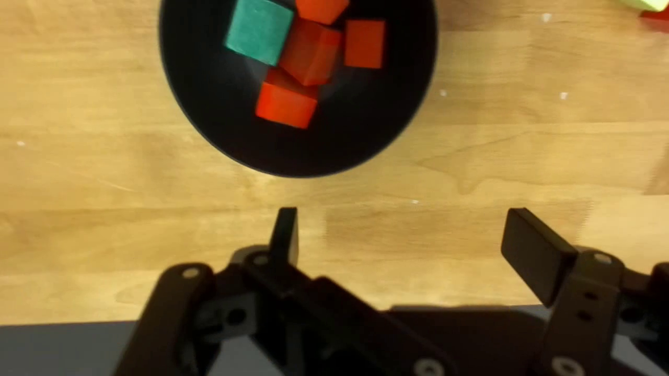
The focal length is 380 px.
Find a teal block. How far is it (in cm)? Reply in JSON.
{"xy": [258, 29], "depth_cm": 25.5}
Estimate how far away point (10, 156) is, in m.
0.33
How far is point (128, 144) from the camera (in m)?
0.33
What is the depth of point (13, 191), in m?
0.34
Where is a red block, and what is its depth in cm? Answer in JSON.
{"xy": [286, 100], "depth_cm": 27.2}
